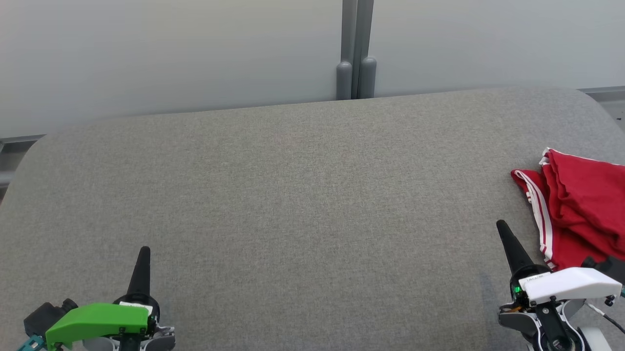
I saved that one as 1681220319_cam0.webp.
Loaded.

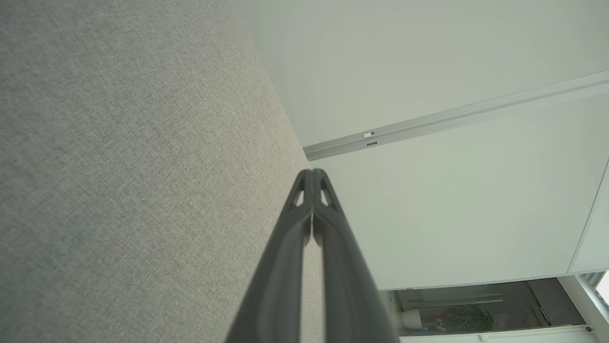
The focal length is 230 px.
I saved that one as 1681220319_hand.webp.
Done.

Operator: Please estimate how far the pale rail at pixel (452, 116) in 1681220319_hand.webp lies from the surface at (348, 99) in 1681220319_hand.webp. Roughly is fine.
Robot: 33 centimeters
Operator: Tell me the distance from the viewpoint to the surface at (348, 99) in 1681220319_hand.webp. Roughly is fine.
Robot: 73 centimeters
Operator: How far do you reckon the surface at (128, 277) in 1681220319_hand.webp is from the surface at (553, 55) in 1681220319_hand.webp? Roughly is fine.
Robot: 96 centimeters
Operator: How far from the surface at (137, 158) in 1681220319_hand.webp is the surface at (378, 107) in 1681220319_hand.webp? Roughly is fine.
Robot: 69 centimeters
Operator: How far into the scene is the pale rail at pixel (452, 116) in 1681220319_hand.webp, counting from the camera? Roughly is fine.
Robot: 72 centimeters
